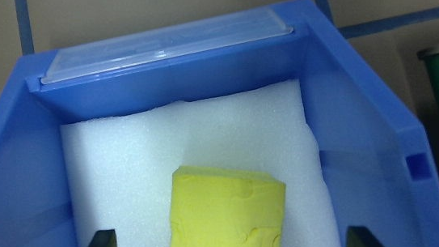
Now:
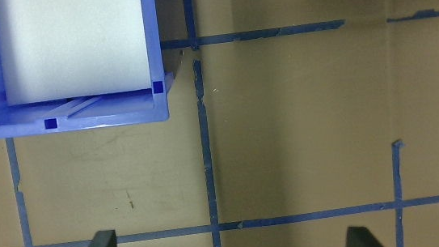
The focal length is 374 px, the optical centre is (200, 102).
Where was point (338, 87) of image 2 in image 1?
out of view
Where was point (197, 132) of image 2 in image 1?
out of view
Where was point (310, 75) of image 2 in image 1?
out of view
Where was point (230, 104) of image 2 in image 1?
out of view
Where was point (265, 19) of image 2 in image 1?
out of view
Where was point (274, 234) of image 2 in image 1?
out of view
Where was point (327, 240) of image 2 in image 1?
out of view
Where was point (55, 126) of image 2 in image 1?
out of view
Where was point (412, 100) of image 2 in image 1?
out of view
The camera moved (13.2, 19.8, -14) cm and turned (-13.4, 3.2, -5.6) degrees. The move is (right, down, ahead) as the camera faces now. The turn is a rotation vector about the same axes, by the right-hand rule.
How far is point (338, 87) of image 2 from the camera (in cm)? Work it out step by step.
Match in image 1: out of view, so can't triangulate
Depth by eye: about 46.0 cm
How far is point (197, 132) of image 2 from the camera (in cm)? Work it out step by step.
Match in image 1: out of view, so can't triangulate
Depth by eye: about 46.5 cm
